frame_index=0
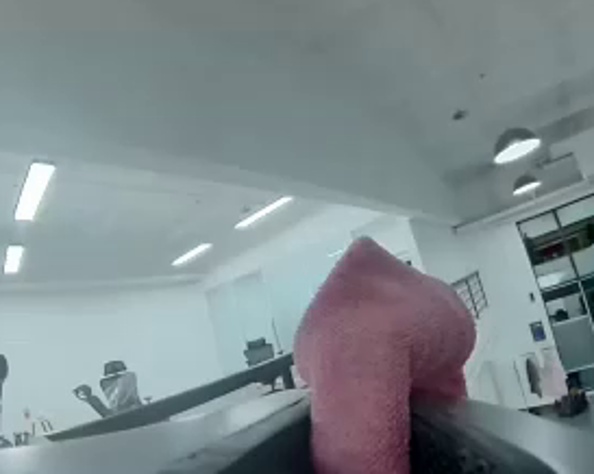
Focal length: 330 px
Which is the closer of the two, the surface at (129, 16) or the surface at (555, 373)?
The surface at (129, 16).

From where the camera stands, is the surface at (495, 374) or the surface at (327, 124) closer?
The surface at (327, 124).

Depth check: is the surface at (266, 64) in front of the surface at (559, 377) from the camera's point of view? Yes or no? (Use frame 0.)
Yes.

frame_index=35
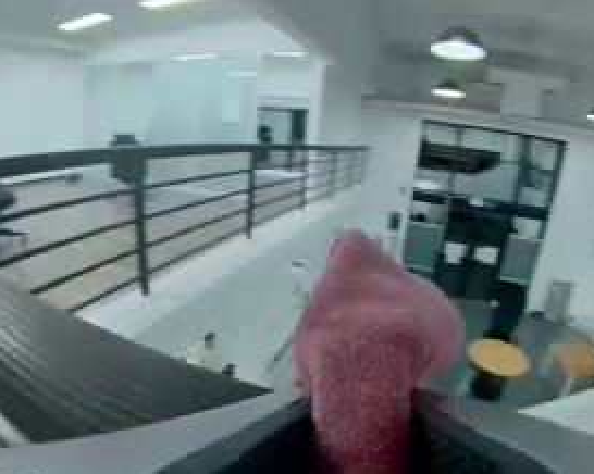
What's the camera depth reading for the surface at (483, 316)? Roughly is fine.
736 cm.

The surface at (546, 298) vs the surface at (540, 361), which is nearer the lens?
The surface at (540, 361).

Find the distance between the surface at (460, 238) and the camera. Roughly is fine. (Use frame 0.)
746 cm.

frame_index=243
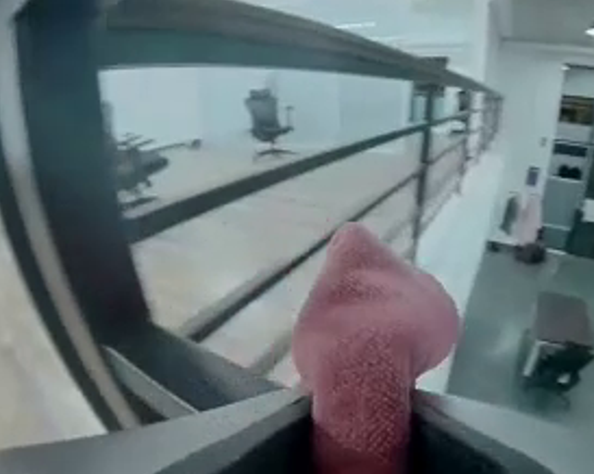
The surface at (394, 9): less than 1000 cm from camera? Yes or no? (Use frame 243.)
Yes.

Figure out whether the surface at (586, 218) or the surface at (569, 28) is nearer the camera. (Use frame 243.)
The surface at (569, 28).

